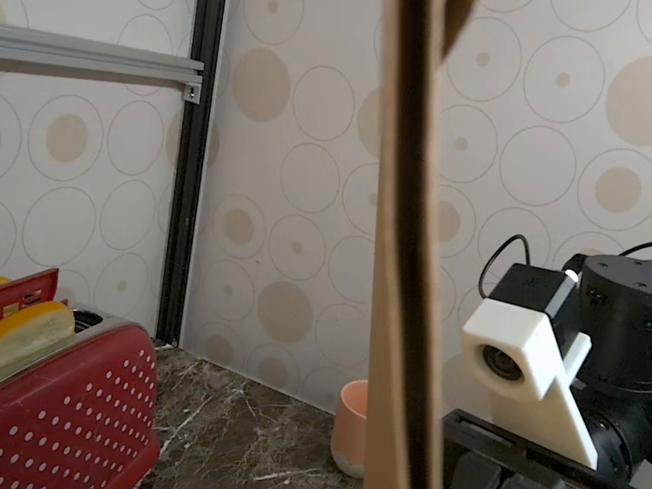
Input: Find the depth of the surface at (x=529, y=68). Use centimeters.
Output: around 65.9 cm
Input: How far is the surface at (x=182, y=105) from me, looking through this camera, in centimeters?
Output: around 86.7 cm
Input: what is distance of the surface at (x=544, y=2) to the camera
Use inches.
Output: around 25.1 in
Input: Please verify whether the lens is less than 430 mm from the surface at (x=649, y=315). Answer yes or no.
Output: yes
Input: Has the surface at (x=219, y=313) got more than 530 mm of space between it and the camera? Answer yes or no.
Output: yes
